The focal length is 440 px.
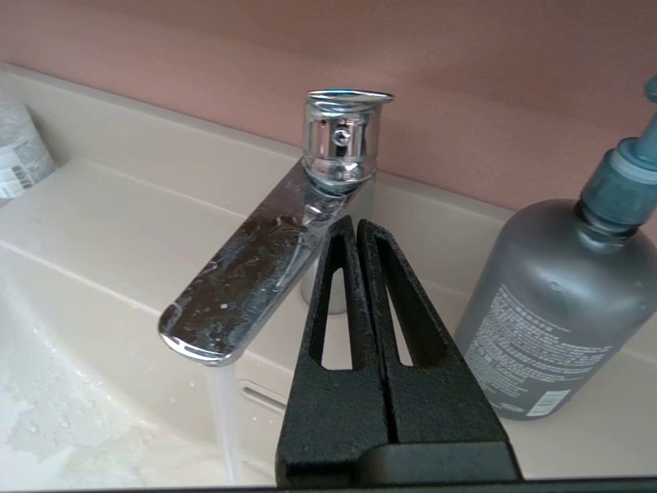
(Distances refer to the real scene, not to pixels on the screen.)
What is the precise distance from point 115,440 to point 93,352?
0.075 meters

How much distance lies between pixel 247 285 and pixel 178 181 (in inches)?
9.64

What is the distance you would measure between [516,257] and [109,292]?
0.288 m

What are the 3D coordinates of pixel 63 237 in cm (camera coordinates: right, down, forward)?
(-22.8, -0.7, 37.7)

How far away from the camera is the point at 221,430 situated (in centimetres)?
33.6

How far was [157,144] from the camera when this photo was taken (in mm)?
387

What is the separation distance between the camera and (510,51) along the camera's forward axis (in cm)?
23.1

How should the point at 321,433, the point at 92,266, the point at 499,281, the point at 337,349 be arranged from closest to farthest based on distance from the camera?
the point at 321,433, the point at 499,281, the point at 337,349, the point at 92,266

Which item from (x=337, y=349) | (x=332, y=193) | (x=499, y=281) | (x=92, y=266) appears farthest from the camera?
(x=92, y=266)

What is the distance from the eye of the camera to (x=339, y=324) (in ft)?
1.030

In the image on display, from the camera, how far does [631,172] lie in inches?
6.50

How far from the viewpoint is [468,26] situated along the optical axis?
232 mm

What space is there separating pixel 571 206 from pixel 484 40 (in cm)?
10.1

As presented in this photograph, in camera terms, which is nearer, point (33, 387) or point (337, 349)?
point (337, 349)

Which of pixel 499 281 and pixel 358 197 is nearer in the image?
pixel 499 281

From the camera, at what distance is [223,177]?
375mm

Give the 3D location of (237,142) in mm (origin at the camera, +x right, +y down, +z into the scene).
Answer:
(-71, -81, 345)

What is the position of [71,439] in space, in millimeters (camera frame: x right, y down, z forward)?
(-214, 161, 363)

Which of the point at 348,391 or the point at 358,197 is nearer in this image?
the point at 348,391

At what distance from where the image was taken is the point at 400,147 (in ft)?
0.972

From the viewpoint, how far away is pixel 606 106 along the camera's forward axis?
22.9 centimetres

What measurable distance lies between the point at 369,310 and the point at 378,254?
2.6 centimetres

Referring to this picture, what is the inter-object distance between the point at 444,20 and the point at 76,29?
300 millimetres
